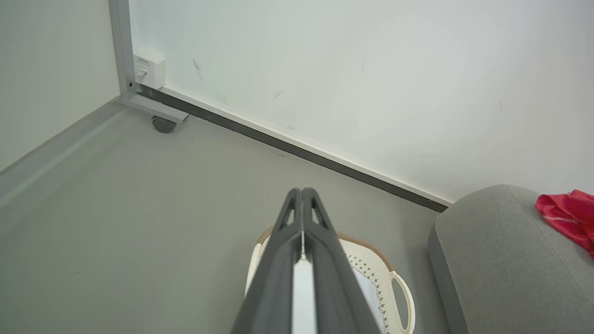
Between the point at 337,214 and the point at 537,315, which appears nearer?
the point at 537,315

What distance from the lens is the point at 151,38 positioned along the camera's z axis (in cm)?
66.7

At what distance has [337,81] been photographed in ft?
2.21

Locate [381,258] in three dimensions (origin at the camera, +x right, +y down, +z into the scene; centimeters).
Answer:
(18.2, 17.5, 48.2)

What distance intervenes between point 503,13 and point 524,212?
0.48 meters

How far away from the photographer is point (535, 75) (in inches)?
22.67

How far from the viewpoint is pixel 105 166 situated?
562 millimetres

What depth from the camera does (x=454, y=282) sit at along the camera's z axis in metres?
0.56

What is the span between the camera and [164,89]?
0.75 metres

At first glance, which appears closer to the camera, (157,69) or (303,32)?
(303,32)

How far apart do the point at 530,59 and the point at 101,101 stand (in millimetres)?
1130

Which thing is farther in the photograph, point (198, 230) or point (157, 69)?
point (157, 69)

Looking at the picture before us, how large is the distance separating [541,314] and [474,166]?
1.770 ft

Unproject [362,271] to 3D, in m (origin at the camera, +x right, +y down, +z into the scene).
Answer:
(0.152, 0.218, 0.518)

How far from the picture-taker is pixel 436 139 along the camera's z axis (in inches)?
29.28

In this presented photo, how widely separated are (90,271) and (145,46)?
65.3 cm

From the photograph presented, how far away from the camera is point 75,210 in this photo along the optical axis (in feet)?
1.53
